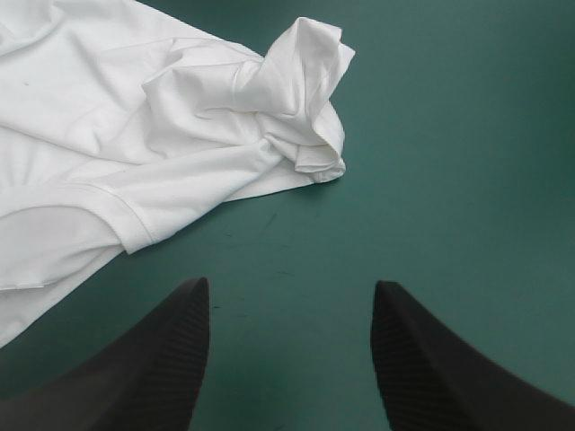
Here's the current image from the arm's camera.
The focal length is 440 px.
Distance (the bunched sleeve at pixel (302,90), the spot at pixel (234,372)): 8 in
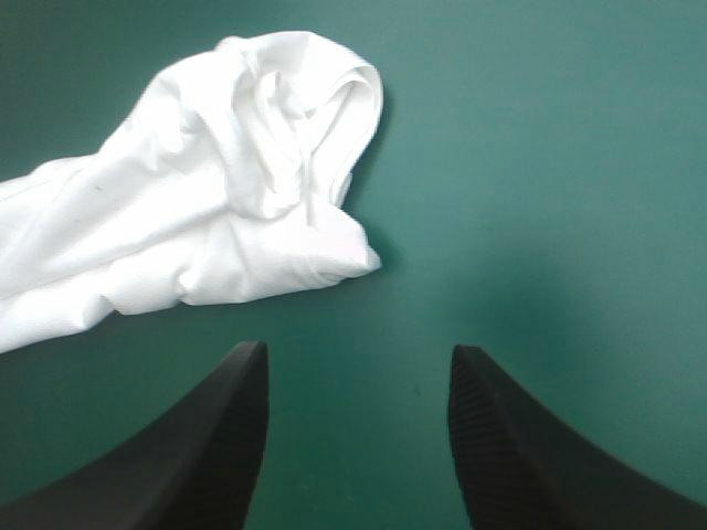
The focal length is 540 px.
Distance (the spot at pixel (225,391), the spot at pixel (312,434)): 9 in
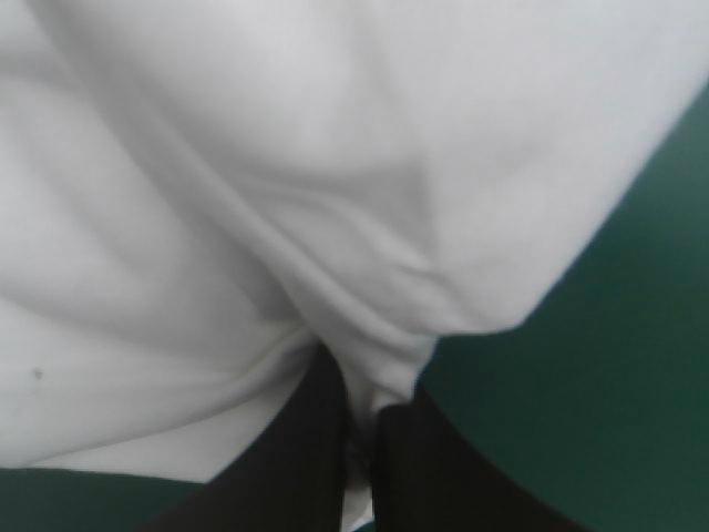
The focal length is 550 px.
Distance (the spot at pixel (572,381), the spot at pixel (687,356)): 1 in
